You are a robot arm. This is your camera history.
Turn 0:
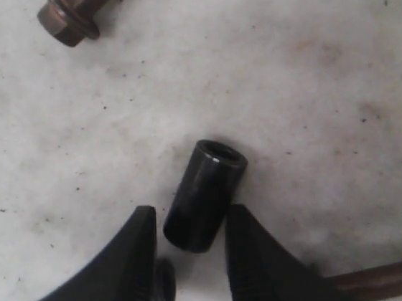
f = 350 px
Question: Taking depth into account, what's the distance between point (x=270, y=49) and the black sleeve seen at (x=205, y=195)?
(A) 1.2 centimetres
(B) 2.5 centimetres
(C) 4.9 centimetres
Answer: (C) 4.9 centimetres

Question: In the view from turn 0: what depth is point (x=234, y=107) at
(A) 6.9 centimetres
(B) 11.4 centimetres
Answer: (B) 11.4 centimetres

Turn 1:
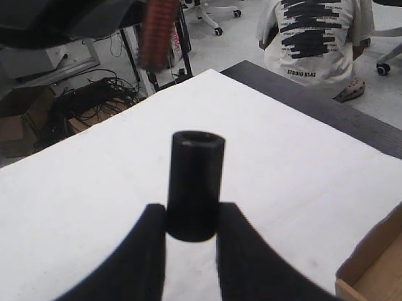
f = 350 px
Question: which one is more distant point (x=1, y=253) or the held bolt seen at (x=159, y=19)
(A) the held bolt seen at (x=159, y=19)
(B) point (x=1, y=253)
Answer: (B) point (x=1, y=253)

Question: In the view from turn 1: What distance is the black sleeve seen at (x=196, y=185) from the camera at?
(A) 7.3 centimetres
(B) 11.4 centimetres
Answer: (B) 11.4 centimetres

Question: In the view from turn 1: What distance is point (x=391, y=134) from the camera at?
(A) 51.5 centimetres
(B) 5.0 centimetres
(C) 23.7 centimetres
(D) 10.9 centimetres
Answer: (A) 51.5 centimetres

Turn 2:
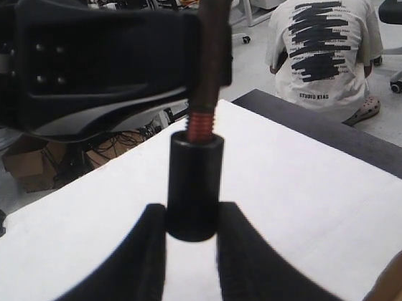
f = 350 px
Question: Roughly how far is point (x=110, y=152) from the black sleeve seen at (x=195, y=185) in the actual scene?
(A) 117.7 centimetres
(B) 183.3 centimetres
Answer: (B) 183.3 centimetres

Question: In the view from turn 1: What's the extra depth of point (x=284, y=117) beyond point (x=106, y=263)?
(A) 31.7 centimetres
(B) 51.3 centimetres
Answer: (B) 51.3 centimetres

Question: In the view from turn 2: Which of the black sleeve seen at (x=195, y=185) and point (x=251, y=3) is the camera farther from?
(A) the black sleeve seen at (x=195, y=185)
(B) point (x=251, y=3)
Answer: (B) point (x=251, y=3)

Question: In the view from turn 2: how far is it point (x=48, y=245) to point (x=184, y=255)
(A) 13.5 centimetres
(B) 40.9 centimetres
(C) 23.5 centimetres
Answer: (C) 23.5 centimetres

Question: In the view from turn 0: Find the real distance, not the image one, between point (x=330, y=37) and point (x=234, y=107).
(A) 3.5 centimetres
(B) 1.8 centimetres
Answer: (A) 3.5 centimetres

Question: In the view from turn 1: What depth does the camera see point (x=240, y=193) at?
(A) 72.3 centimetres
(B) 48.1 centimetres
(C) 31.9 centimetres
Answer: (B) 48.1 centimetres

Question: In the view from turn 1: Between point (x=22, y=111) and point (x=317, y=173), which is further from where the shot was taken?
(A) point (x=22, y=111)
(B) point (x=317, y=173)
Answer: (A) point (x=22, y=111)

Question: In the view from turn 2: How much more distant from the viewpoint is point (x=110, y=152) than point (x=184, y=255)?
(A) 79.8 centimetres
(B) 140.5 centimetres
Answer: (B) 140.5 centimetres

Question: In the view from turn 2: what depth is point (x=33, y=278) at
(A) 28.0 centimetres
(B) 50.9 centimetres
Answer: (B) 50.9 centimetres

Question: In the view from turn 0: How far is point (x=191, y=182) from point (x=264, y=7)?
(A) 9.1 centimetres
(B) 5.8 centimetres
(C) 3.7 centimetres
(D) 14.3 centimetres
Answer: (B) 5.8 centimetres

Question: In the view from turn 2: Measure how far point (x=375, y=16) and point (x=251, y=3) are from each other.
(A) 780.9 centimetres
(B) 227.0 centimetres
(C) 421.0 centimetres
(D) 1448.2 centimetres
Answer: (B) 227.0 centimetres

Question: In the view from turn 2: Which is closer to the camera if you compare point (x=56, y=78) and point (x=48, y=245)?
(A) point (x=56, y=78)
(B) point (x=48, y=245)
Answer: (A) point (x=56, y=78)

